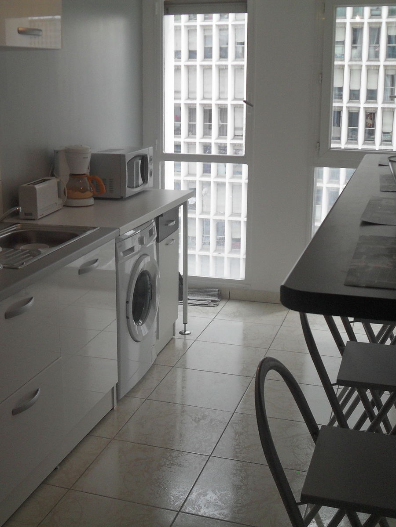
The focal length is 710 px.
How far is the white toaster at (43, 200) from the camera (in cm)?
375.1
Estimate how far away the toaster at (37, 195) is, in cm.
375.1
